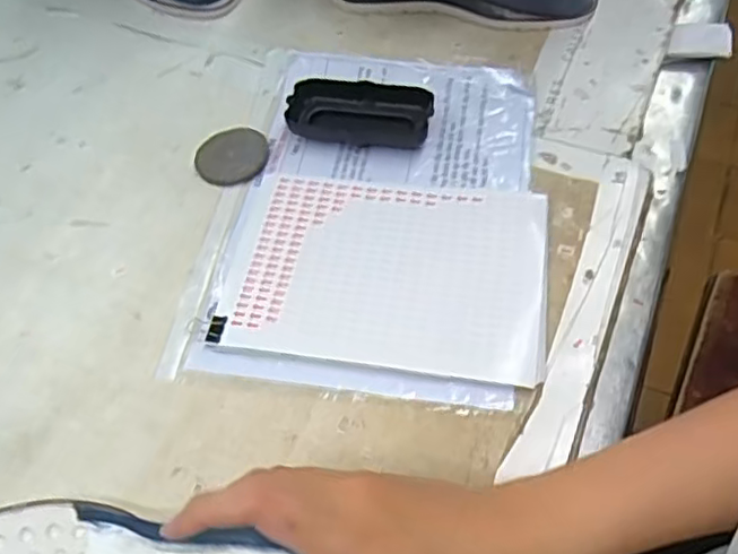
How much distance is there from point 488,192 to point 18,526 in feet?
1.20

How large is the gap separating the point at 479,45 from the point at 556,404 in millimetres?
347

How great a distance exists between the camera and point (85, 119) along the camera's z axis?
1.902 feet

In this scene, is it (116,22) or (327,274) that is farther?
(116,22)

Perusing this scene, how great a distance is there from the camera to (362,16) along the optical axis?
2.107ft

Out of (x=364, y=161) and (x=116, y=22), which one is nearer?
(x=364, y=161)

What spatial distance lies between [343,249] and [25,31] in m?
0.39

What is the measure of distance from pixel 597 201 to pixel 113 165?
36.9 centimetres

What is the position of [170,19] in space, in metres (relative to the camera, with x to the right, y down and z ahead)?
(-0.183, -0.238, 0.654)

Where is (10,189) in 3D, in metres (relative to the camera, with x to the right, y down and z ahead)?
(-0.274, -0.067, 0.545)

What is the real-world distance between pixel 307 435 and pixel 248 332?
0.08m

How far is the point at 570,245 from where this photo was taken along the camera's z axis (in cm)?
48.3

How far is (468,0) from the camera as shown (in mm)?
611

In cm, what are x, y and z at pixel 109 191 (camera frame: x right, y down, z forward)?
(-19.7, -6.5, 53.9)

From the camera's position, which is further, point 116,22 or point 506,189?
point 116,22

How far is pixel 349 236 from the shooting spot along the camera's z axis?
1.624ft

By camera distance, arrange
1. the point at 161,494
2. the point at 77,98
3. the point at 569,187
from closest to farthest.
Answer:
the point at 161,494
the point at 569,187
the point at 77,98

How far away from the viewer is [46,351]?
1.527ft

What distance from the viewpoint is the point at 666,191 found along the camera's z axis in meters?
0.54

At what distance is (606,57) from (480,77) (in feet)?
0.36

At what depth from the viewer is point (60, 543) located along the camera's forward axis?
0.39 m

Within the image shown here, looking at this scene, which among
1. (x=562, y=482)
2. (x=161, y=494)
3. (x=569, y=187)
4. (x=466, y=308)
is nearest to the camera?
(x=562, y=482)

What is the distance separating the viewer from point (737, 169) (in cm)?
144.3
